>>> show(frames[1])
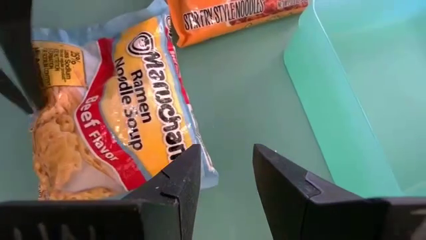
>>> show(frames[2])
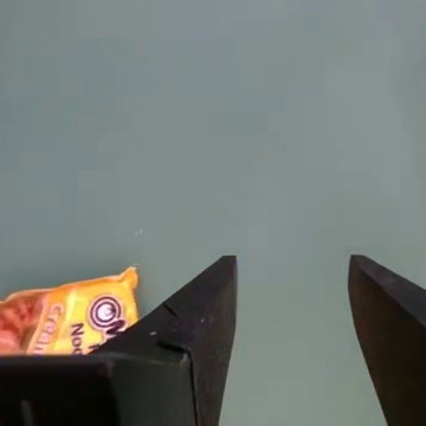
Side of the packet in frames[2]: left.
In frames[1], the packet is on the left.
